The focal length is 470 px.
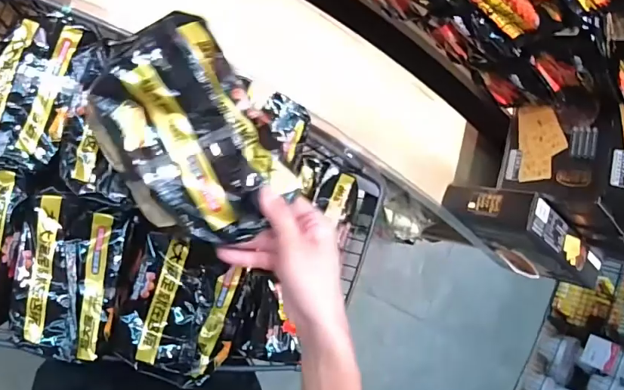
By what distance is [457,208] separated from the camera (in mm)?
876

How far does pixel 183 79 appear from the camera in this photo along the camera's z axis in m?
0.379

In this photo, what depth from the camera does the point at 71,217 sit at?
49.1 cm

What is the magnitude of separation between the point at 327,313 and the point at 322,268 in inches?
1.50

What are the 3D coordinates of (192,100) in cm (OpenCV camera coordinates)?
(-9.8, -8.3, 38.7)

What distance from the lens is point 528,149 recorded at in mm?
775

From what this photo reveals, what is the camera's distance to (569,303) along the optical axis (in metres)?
2.175

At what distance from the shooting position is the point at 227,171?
400mm

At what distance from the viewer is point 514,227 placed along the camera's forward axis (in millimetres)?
759

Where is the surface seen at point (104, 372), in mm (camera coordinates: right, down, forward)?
(-261, 223, 518)

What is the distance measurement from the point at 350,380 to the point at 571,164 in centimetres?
55.1

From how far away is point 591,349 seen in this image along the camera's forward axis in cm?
192.4

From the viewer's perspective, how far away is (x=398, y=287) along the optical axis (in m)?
1.707

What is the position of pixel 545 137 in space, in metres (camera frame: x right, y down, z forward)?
(0.418, -0.120, 0.754)
